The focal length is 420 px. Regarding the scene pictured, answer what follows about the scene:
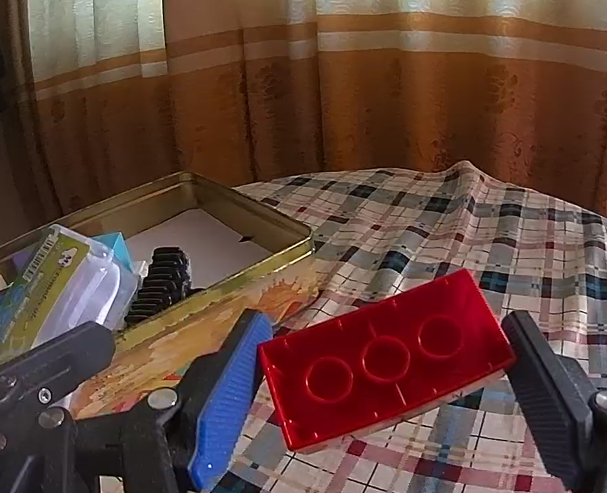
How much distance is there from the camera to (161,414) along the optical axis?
7.8 centimetres

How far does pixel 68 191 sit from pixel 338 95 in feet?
3.713

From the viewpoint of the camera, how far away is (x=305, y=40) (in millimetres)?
670

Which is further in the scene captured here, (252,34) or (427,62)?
(252,34)

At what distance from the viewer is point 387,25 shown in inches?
24.31

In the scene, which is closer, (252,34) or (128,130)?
(252,34)

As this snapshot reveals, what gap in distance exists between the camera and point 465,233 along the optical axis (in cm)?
34.1

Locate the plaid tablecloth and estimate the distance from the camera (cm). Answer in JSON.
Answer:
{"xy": [581, 283], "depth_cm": 24.9}

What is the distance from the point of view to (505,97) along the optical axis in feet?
1.793

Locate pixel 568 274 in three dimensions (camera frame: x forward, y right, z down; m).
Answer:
(0.264, 0.197, 0.025)

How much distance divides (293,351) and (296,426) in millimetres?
21

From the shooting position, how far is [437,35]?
0.568 meters

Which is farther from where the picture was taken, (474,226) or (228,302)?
(474,226)

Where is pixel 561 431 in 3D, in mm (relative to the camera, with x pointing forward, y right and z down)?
(64, 48, 38)

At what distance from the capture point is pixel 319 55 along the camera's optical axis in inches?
26.24

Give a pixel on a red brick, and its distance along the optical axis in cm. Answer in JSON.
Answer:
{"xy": [385, 367], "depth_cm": 10.3}

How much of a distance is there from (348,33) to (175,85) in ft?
1.147

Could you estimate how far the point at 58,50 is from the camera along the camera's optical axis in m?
1.069

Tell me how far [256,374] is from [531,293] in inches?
9.10
